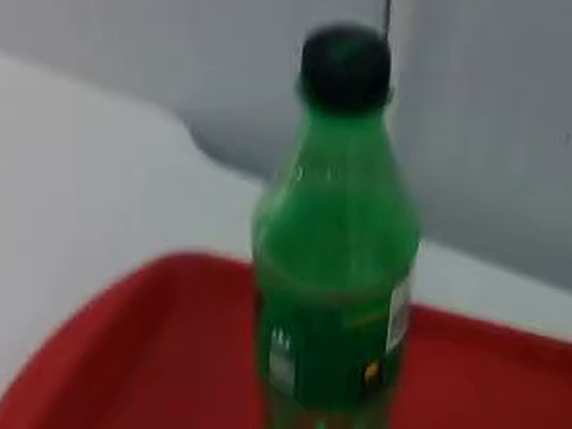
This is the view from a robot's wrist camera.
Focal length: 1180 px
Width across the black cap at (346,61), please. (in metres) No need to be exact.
0.03 metres, roughly.

